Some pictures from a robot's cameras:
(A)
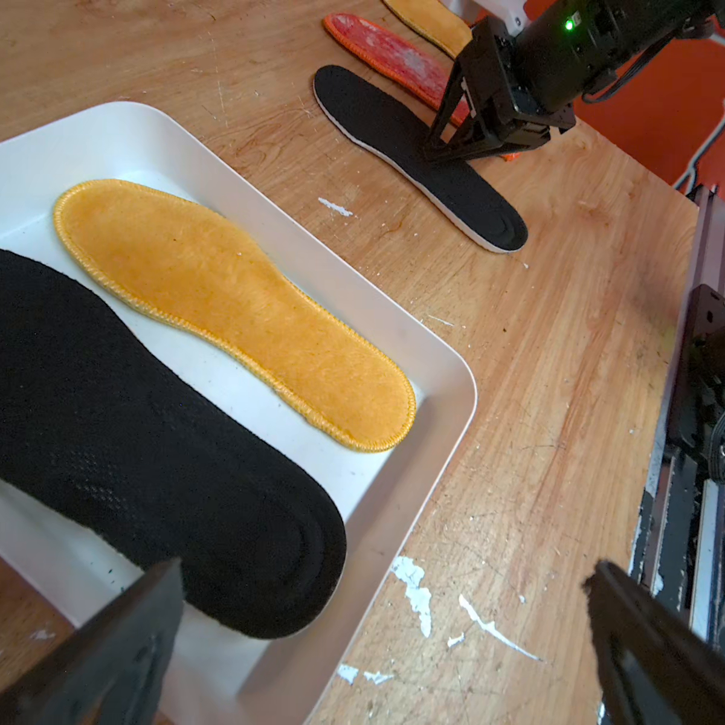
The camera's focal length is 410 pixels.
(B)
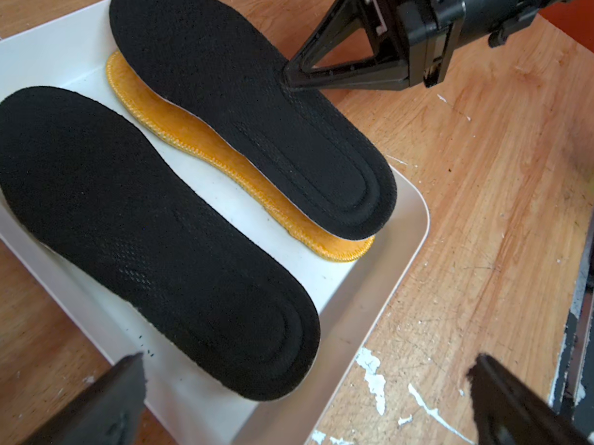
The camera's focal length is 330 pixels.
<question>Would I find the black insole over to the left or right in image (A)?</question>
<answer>left</answer>
